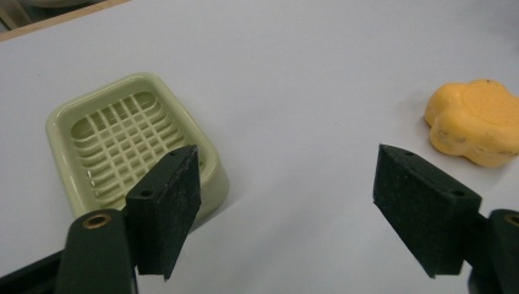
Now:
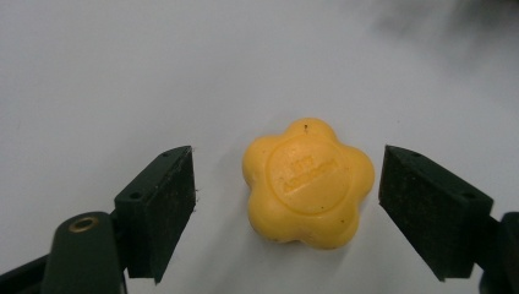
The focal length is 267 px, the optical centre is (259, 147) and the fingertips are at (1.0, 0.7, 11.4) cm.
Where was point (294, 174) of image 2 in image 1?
[483, 102]
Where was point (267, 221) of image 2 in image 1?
[463, 122]
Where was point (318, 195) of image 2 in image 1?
[502, 115]
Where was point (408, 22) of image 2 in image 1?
out of view
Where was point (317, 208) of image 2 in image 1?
[502, 122]
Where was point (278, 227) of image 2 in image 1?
[471, 127]
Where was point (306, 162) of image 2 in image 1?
[491, 98]
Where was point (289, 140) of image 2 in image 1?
[477, 85]
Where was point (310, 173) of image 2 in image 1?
[495, 104]
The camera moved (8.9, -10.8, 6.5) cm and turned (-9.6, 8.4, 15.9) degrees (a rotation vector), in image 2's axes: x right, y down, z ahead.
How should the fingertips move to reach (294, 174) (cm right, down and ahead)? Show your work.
Same point in image 1: (483, 102)
Lens distortion: small
Without the rotation = (483, 102) rotated by (9.6, -8.4, -15.9) degrees = (409, 9)
Disparity in y = 9 − 174 = -165 px
Pixels from centre = 9 − 147 = -138 px
Depth = (focal length × move down − pixels from centre × move ahead) / disparity = (267 × (-10.8) − (-138) × 6.5) / (-165) = (-2883.6 − (-897)) / (-165) = -1986.6 / (-165) = 12.0 cm
Right of the camera = (x − centre x) × depth / focal length = (294 − 259) × 12.0 / 267 = 1.6 cm
Down from the camera = (y − centre y) × depth / focal length = (174 − 147) × 12.0 / 267 = 1.2 cm
From the fingertips = (right, down, depth) − fingertips = (1.6, 1.2, 12.0) − (1.0, 0.7, 11.4) = (0.6, 0.5, 0.6) cm
Between the fingers? yes
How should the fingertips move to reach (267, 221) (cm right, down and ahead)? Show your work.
Same point in image 1: (463, 122)
Lens distortion: small
Without the rotation = (463, 122) rotated by (9.6, -8.4, -15.9) degrees = (395, 33)
Disparity in y = 33 − 221 = -188 px
Pixels from centre = 33 − 147 = -114 px
Depth = (focal length × move down − pixels from centre × move ahead) / disparity = (267 × (-10.8) − (-114) × 6.5) / (-188) = (-2883.6 − (-741)) / (-188) = -2142.6 / (-188) = 11.4 cm
Right of the camera = (x − centre x) × depth / focal length = (267 − 259) × 11.4 / 267 = 0.3 cm
Down from the camera = (y − centre y) × depth / focal length = (221 − 147) × 11.4 / 267 = 3.2 cm
From the fingertips = (right, down, depth) − fingertips = (0.3, 3.2, 11.4) − (1.0, 0.7, 11.4) = (-0.7, 2.5, 0.0) cm
Between the fingers? no
